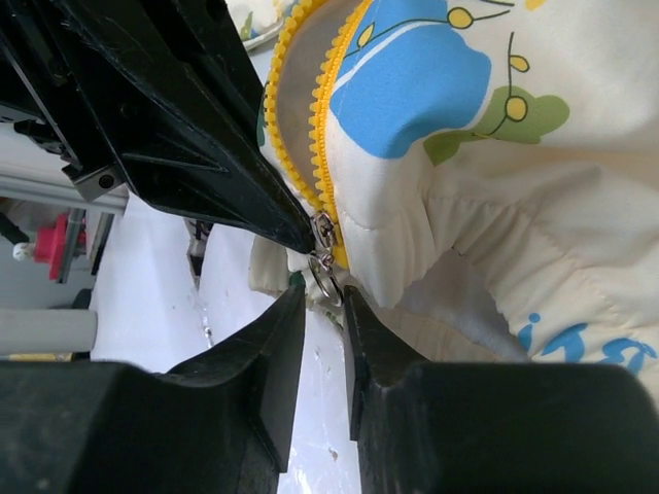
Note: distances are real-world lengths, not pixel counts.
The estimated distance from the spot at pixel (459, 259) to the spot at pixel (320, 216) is 8.0 cm.
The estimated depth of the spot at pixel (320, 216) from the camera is 13.1 cm.
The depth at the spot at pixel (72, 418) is 3.6 cm.
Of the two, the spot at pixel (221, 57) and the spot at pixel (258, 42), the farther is the spot at pixel (258, 42).
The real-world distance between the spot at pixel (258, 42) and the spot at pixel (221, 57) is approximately 25.3 cm.
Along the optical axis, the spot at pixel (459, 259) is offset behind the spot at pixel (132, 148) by 2.8 cm.
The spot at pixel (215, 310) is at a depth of 36.9 cm.
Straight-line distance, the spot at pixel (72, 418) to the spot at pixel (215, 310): 34.8 cm.
